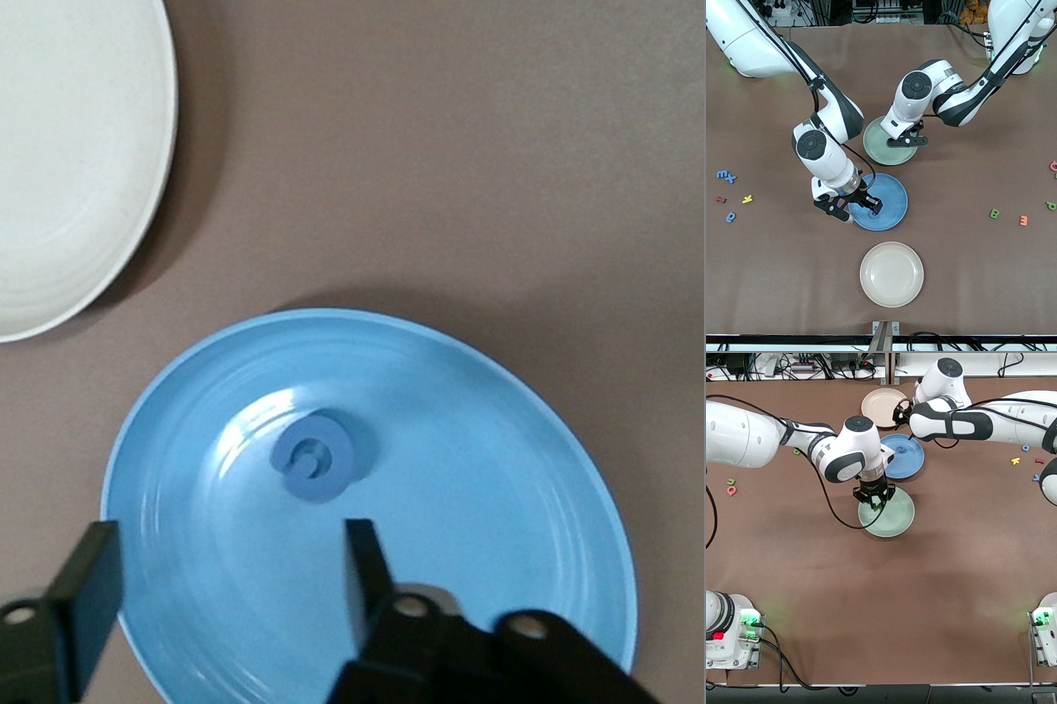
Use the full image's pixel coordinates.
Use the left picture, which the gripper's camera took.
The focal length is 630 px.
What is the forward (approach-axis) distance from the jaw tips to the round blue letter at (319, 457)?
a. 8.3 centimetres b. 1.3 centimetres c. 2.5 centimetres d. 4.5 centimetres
a. 8.3 centimetres
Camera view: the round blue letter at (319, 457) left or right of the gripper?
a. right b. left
a. right
